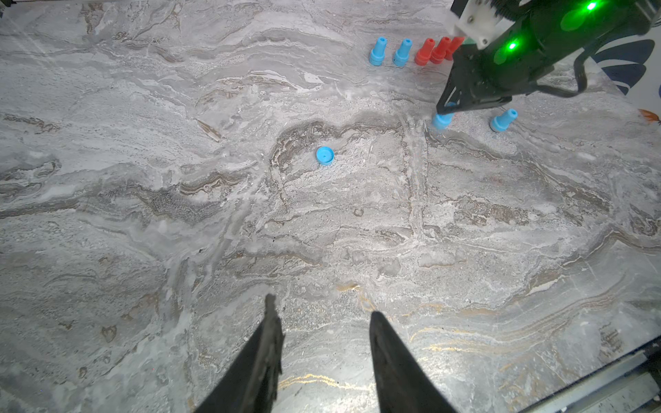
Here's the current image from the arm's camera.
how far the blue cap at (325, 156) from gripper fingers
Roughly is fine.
27 centimetres
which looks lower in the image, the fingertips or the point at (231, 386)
the point at (231, 386)
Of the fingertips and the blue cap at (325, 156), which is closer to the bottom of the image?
the fingertips
